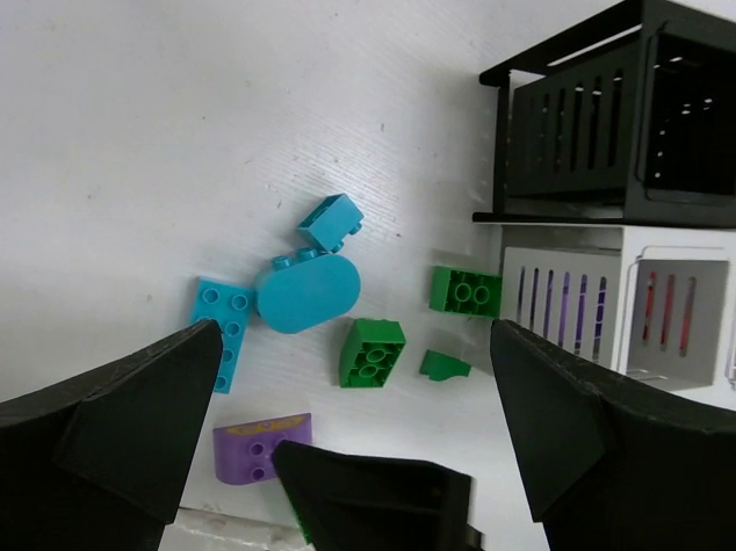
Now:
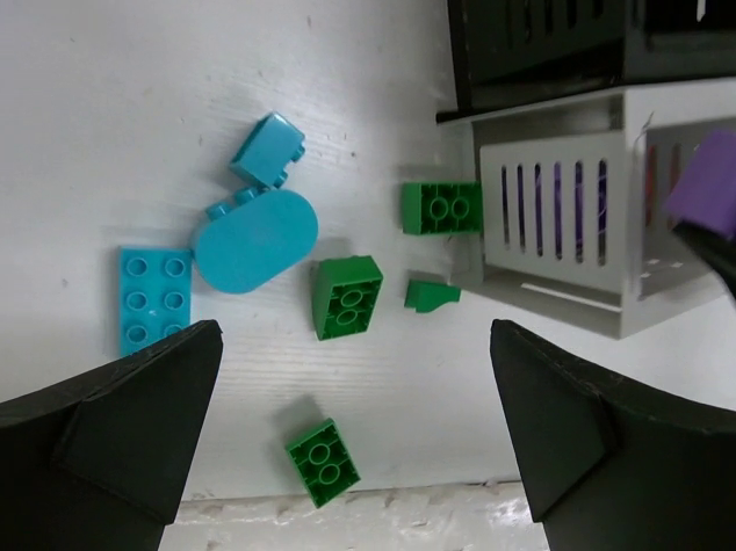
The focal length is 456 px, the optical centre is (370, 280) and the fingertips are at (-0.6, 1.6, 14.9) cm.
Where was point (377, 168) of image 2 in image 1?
[416, 250]
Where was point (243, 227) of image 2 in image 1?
[300, 280]
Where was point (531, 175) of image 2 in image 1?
[544, 278]
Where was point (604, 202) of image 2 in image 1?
[601, 312]
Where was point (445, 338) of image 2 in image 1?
[449, 409]
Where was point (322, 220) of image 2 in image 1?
[364, 285]
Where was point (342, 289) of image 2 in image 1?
[370, 345]
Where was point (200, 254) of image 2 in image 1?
[261, 295]
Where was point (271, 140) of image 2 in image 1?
[336, 215]
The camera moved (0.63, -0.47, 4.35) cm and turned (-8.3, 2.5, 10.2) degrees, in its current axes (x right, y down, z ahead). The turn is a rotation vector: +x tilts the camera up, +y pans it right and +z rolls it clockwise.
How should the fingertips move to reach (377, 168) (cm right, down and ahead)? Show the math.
Match in image 1: (416, 250)
Lens distortion: small
With the camera's turn undone = (416, 250) rotated by (8.3, -2.5, -10.2) degrees = (385, 177)
Shift in y = 177 - 168 = 9 px, too small to triangulate
Depth ≈ 27.7 cm
Right of the camera = (x - centre x) · depth / focal length = (377 - 370) · 27.7 / 456 = 0.4 cm
Down from the camera = (y - centre y) · depth / focal length = (168 - 280) · 27.7 / 456 = -6.8 cm
From the fingertips = (right, down, depth) - fingertips = (0.4, -6.8, 27.7) - (-0.6, 1.6, 14.9) = (1.0, -8.4, 12.8) cm
Between the fingers? no
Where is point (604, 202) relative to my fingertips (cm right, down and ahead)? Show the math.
Match in image 1: (601, 312)
Lens distortion: small
With the camera's turn undone = (601, 312) rotated by (8.3, -2.5, -10.2) degrees = (574, 207)
Shift in x = 574 - 604 = -30 px
Pixels from centre = 574 - 370 = 204 px
Depth = (focal length · move right - pixels from centre · move ahead) / shift = (456 · 0.63 - 204 · 4.35) / (-30) = (287.28 - 887.4) / (-30) = -600.12 / (-30) = 20.0 cm
Right of the camera ≈ 10.4 cm
Down from the camera ≈ -3.5 cm
From the fingertips = (right, down, depth) - fingertips = (10.4, -3.5, 20.0) - (-0.6, 1.6, 14.9) = (11.0, -5.1, 5.1) cm
Between the fingers? no
